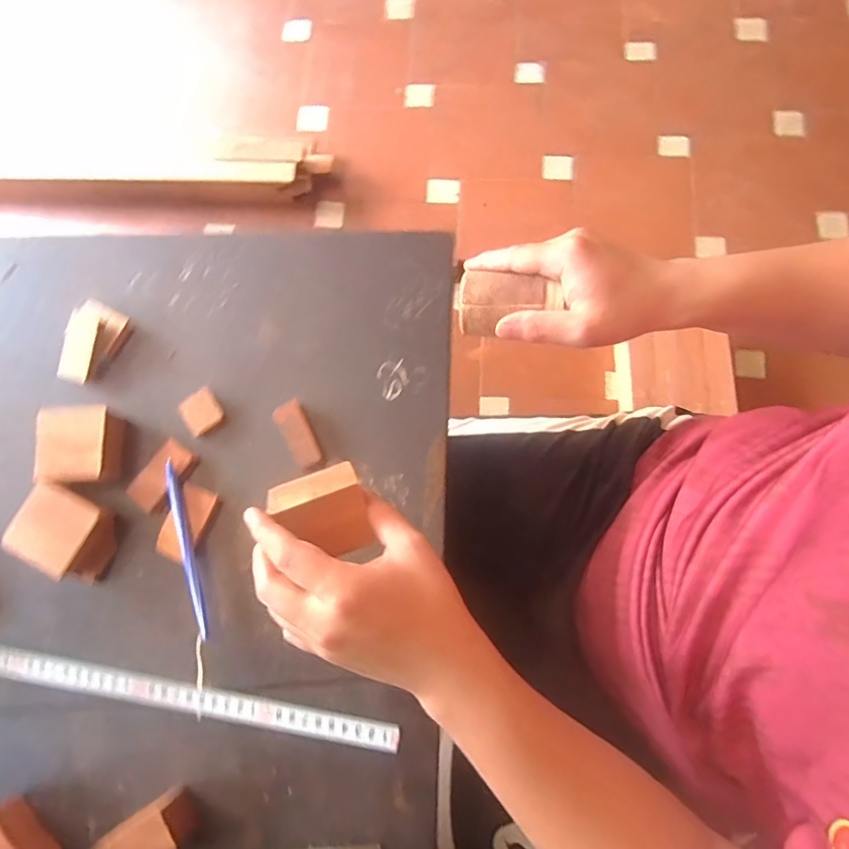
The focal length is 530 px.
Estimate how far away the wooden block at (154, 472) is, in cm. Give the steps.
Opposite edges: (186, 448), (137, 505)
Real size ≈ 6.1 cm
Size in the image = √((186 − 137)² + (505 − 448)²) = 75 px
Distance = focal length × real size ÷ size in the image = 530 × 6.1 ÷ 75 = 43.1 cm
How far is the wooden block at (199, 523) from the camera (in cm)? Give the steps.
Opposite edges: (205, 488), (168, 558)
Real size ≈ 6.3 cm
Size in the image = √((205 − 168)² + (558 − 488)²) = 79 px
Distance = focal length × real size ÷ size in the image = 530 × 6.3 ÷ 79 = 42.3 cm
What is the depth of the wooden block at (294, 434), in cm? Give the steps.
Opposite edges: (282, 404), (316, 466)
Real size ≈ 5.7 cm
Size in the image = √((316 − 282)² + (466 − 404)²) = 71 px
Distance = focal length × real size ÷ size in the image = 530 × 5.7 ÷ 71 = 42.5 cm
